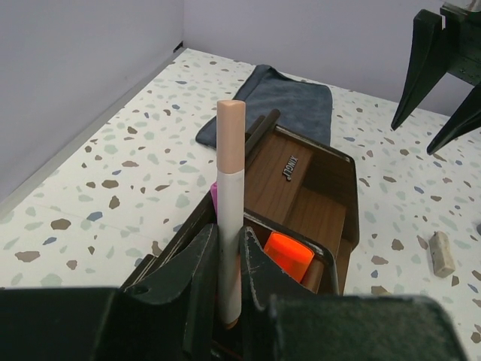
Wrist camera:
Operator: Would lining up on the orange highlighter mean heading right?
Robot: yes
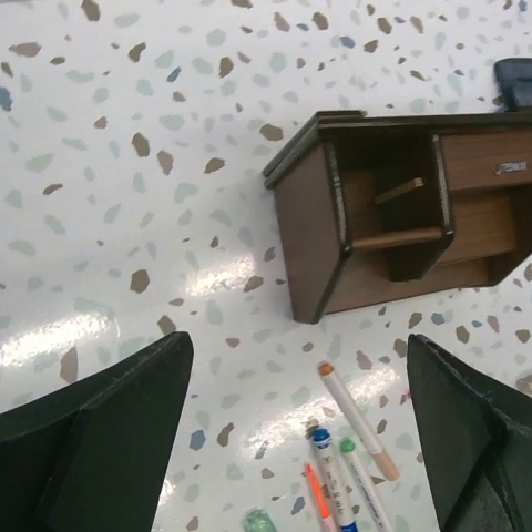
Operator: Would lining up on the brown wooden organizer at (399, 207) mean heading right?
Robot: yes
